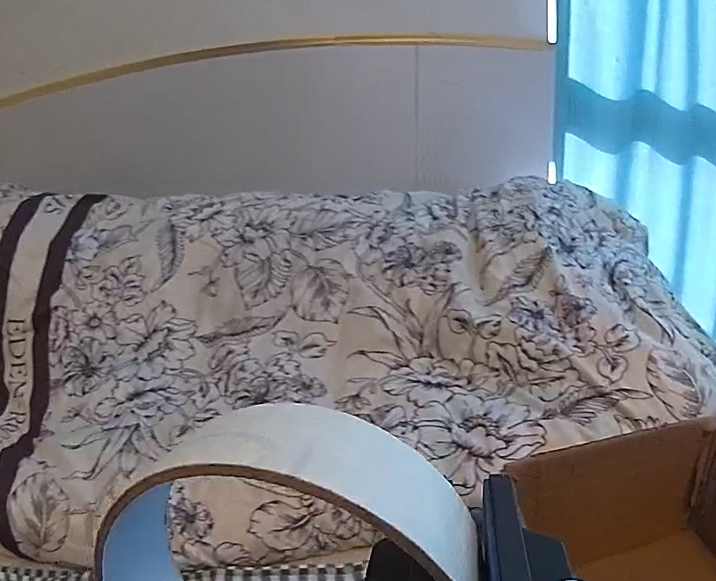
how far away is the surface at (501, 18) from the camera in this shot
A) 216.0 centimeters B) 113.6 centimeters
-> B
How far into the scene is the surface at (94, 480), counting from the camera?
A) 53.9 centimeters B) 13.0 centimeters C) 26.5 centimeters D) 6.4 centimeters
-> A
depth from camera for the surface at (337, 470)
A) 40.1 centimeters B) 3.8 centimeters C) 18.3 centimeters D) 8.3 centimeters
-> D
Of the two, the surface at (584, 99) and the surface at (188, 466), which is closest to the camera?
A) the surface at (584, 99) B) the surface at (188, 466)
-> B
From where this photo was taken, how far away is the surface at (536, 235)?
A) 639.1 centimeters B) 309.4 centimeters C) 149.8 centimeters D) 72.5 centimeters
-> D
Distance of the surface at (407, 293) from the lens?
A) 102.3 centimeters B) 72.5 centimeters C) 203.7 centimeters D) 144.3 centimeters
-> B
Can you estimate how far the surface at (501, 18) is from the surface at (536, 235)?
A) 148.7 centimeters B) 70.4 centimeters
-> B
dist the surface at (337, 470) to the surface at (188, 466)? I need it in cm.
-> 2.6 centimeters
